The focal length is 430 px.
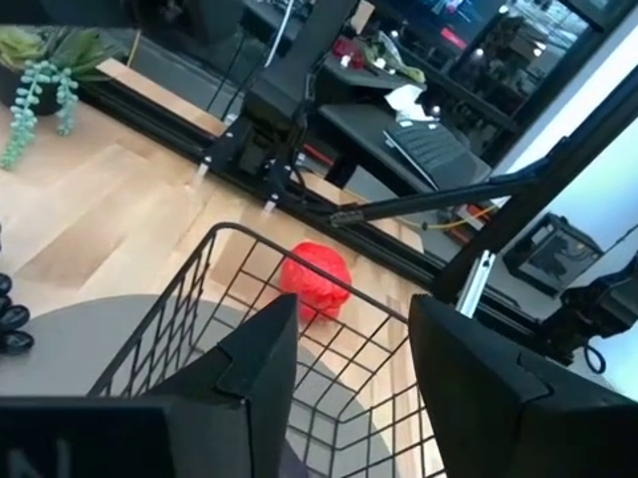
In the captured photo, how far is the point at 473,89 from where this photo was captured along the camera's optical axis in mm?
3720

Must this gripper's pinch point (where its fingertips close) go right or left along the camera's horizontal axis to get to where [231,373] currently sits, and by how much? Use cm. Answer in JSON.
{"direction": "left", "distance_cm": 2.2}

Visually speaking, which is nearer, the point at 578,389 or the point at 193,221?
the point at 578,389

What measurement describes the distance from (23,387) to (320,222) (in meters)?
0.444

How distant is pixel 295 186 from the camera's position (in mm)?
680

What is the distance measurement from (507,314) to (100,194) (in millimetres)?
691

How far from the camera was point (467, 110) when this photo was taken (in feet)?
12.352

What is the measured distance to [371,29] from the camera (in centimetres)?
123.7

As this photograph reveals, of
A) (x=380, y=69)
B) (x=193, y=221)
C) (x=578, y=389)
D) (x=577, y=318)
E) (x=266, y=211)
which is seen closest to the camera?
(x=578, y=389)

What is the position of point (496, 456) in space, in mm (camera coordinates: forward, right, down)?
(64, 27, 33)

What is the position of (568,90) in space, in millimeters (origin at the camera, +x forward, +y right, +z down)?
(3404, 1969, -1172)

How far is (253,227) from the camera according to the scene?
1.939ft

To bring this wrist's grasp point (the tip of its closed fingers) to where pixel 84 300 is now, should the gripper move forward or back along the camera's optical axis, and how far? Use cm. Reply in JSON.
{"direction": "forward", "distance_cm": 26.3}

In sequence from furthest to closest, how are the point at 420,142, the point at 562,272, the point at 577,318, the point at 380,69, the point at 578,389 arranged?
the point at 562,272 > the point at 380,69 > the point at 420,142 > the point at 577,318 > the point at 578,389

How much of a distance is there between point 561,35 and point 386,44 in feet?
9.527

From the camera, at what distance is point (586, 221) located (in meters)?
3.661

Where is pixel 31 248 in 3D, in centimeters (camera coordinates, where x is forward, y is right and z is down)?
(38.3, -26.0, 0.9)

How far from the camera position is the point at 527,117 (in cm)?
364.4

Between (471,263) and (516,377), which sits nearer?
(516,377)

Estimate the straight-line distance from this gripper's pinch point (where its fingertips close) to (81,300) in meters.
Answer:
0.341

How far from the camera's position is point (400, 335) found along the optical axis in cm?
58.3

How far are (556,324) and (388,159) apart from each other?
0.461 meters

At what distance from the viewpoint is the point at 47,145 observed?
49.7cm

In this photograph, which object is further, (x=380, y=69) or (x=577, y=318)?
(x=380, y=69)

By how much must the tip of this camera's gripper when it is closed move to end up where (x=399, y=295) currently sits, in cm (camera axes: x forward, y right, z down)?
(55.4, 11.4, 6.7)

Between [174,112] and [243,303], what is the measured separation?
374mm

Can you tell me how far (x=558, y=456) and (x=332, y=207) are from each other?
0.639m
